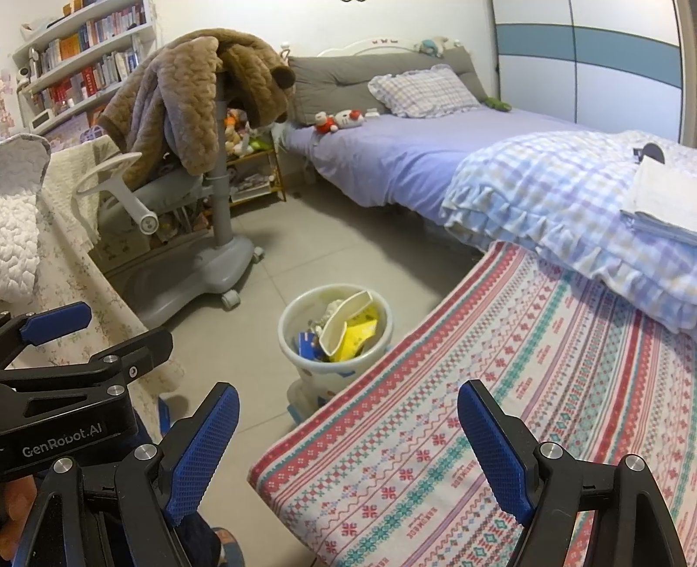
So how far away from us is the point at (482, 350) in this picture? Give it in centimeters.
approximately 39.3 cm
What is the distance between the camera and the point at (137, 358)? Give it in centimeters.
approximately 10.6 cm
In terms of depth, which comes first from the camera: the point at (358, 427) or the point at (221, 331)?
the point at (358, 427)
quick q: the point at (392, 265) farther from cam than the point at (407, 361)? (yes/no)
yes
